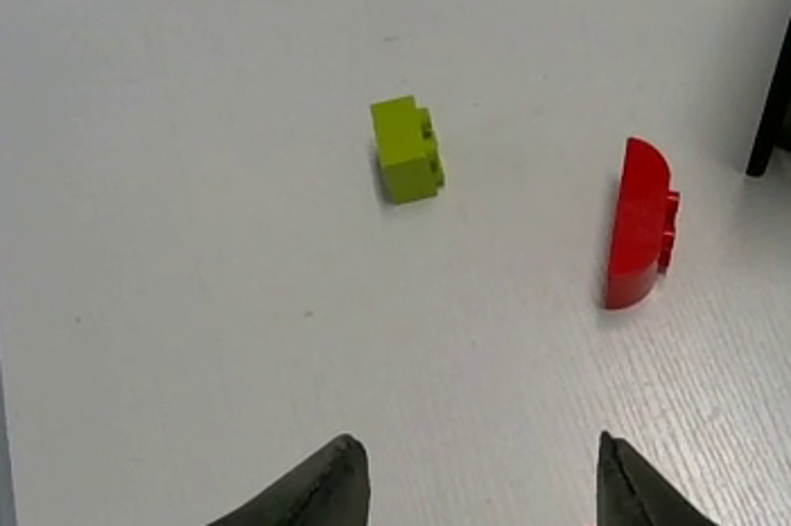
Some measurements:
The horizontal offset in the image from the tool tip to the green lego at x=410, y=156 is 4.0 centimeters to the left.
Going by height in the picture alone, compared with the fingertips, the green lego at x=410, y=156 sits higher.
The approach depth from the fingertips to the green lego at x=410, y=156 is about 21.2 centimeters.
